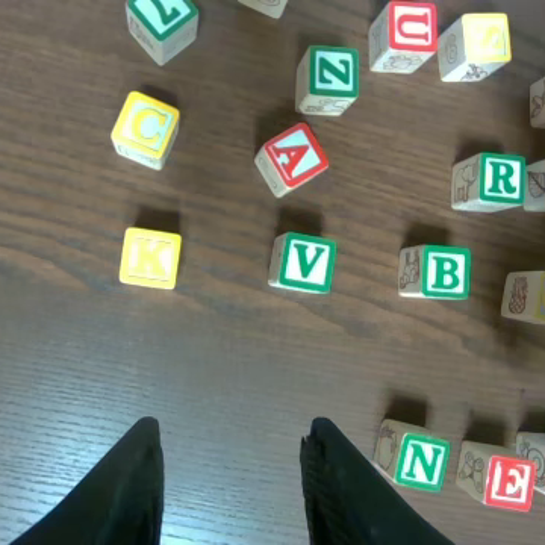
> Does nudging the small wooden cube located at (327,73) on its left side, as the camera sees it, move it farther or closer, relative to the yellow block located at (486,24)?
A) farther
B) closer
B
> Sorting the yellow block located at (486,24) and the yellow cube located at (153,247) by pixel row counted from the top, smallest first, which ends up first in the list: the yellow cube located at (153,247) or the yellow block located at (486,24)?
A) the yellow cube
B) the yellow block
B
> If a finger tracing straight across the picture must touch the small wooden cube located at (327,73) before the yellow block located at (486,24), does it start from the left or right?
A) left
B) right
A
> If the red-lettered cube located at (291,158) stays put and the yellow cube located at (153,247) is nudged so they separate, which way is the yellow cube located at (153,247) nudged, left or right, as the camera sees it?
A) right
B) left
B
